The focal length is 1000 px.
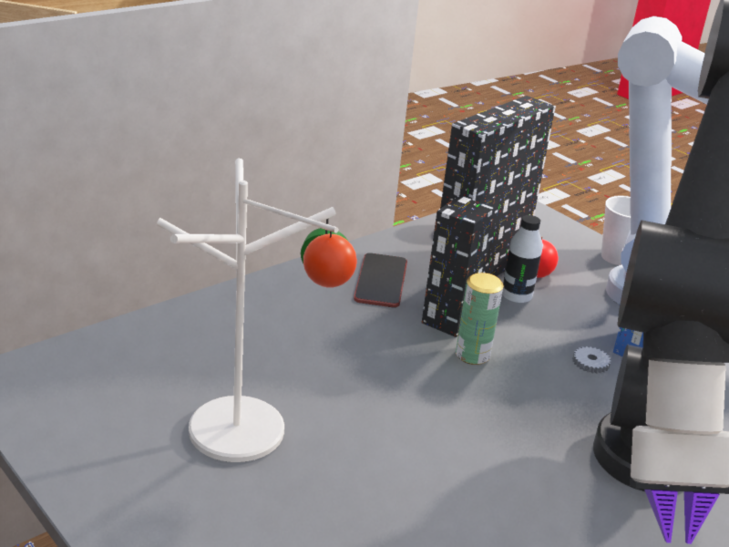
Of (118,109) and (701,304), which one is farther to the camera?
(118,109)

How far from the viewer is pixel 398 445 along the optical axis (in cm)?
132.2

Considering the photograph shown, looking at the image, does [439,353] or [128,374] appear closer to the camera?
[128,374]

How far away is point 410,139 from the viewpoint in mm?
4114

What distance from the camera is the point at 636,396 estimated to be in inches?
48.88

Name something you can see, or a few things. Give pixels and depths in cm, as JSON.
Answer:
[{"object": "can", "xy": [478, 318], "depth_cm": 144.9}, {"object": "ball", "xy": [330, 261], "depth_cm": 102.9}]

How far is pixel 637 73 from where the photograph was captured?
1.496 m

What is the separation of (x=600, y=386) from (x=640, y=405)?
0.766 ft

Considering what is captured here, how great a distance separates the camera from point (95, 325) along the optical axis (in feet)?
4.913

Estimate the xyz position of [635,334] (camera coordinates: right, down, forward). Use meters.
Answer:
(0.413, 0.092, 1.518)

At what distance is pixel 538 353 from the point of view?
153.6 cm

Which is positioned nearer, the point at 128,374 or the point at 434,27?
the point at 128,374

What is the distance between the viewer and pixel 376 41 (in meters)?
2.099

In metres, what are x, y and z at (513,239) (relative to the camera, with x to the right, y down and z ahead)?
(0.243, -0.056, 1.627)

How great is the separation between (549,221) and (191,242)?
102.0 centimetres

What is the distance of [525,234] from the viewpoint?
1609 millimetres

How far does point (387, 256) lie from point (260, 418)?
1.654ft

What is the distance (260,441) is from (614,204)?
33.84 inches
